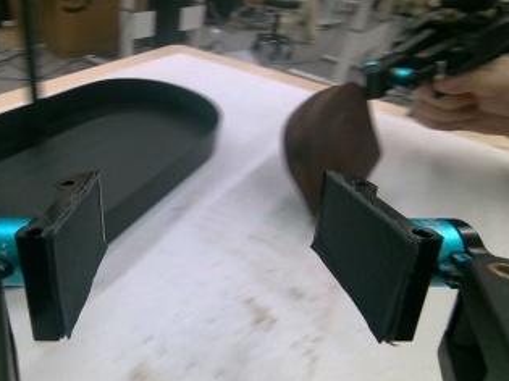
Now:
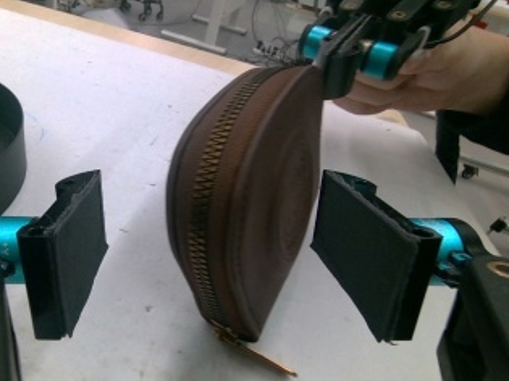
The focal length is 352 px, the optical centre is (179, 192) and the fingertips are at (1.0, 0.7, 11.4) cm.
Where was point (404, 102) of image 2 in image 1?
[479, 125]
